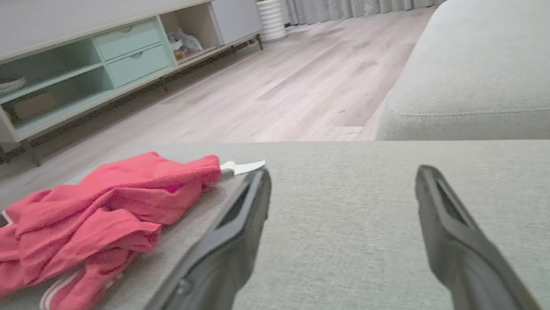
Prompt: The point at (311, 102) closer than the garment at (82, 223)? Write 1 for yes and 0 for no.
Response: 0

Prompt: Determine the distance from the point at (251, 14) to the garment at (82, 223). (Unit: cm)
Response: Best guess: 296.8 cm.

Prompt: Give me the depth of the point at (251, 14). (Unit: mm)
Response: Its depth is about 3018 mm.

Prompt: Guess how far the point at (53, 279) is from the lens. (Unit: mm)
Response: Around 325 mm.

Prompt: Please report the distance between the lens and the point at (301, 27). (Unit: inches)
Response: Roughly 147.7 in from the viewpoint.

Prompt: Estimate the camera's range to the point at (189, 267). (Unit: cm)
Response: I'd estimate 7.9 cm.

